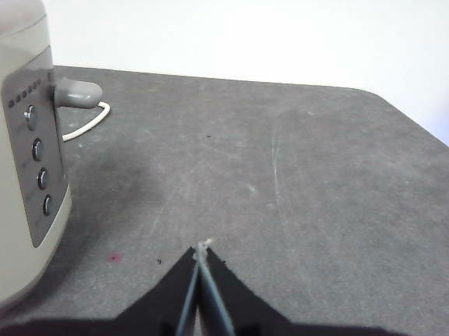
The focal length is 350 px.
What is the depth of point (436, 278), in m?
0.308
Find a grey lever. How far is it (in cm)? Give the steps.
Location: (73, 92)
Opposite edges: (55, 92), (101, 94)
Size in pixels = √((101 − 55)² + (94 − 92)²) = 46 px
Actual size ≈ 3.0 cm
Depth = focal length × actual size / size in pixels = 350 × 3.0 / 46 = 22.8 cm
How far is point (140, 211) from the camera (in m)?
0.348
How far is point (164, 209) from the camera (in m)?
0.356
